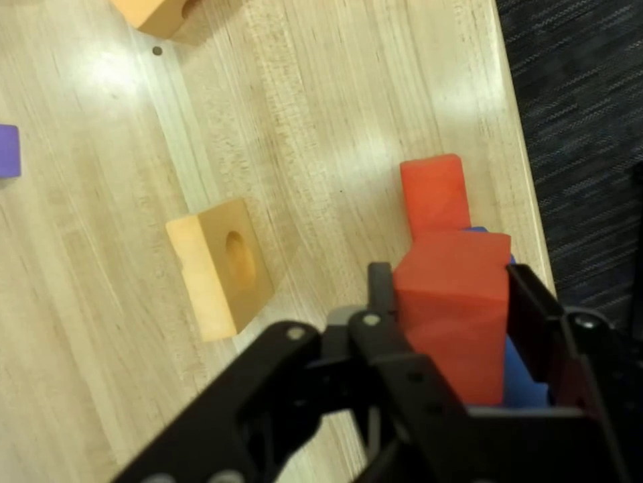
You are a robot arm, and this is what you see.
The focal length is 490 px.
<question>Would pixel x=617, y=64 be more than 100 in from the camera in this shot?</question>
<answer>Nope</answer>
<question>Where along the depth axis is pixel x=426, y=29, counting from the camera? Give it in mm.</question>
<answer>306 mm</answer>
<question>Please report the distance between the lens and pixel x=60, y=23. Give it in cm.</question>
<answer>35.6 cm</answer>
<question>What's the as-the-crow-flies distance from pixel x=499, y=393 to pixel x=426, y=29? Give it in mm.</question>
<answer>241 mm</answer>
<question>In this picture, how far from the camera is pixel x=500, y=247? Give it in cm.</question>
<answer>16.9 cm</answer>
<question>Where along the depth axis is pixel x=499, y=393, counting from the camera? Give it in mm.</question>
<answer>147 mm</answer>
